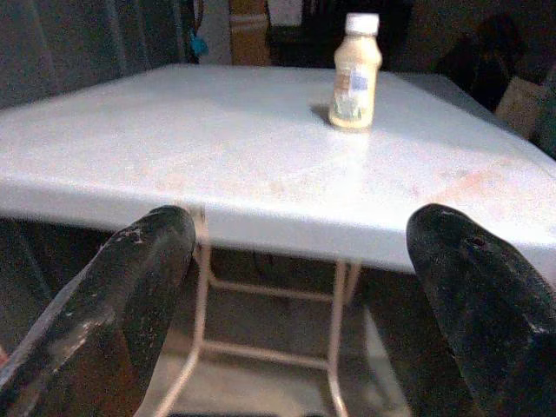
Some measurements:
the spot at pixel 354,93 z distance from camera:
444mm.
camera range to the spot at pixel 433,247:
88mm.
far object the spot at pixel 112,283 vs the spot at pixel 381,125:
The spot at pixel 381,125.
depth to the spot at pixel 473,376:
71mm.
more distant of the spot at pixel 175,134 / the spot at pixel 53,162:
The spot at pixel 175,134.
